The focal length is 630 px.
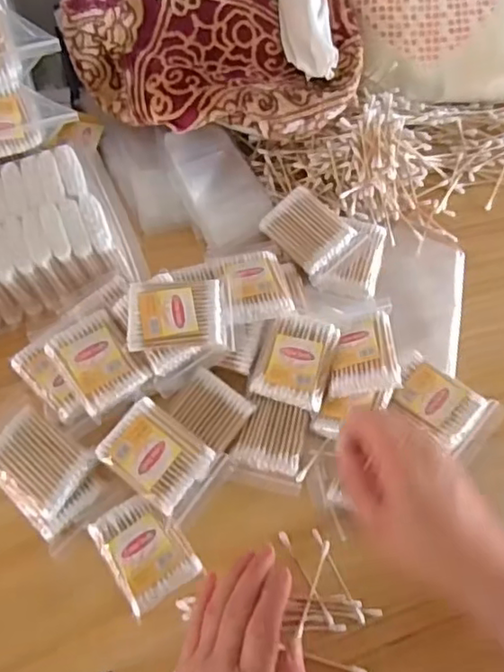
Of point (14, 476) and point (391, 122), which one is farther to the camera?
point (391, 122)

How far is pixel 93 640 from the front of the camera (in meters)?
0.463

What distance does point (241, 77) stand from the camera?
0.574 metres

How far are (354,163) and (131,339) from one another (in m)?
0.277

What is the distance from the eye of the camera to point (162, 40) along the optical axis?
0.581 meters

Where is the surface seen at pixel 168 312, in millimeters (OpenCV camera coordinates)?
(-66, -19, 498)

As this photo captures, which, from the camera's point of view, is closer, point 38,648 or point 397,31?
point 38,648

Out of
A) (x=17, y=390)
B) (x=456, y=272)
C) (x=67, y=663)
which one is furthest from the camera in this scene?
(x=456, y=272)

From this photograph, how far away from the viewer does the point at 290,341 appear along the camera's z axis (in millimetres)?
519

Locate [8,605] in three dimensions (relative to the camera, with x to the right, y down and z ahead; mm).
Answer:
(-182, 201, 478)

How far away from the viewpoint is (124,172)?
60.7 centimetres

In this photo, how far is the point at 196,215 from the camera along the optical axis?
0.586 metres

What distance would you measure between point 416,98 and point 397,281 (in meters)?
0.206

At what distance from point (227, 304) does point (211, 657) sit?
0.252 meters

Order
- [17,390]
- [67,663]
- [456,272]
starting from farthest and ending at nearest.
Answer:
1. [456,272]
2. [17,390]
3. [67,663]

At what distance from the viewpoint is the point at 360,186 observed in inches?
23.25

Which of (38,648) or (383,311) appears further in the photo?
(383,311)

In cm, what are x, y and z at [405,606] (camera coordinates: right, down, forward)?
(11.0, 19.3, 46.2)

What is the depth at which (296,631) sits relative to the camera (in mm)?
462

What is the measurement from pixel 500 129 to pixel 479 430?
337 millimetres

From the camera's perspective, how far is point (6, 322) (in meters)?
0.553

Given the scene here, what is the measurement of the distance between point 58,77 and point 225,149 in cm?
22.6

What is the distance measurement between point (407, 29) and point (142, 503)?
50.5 cm
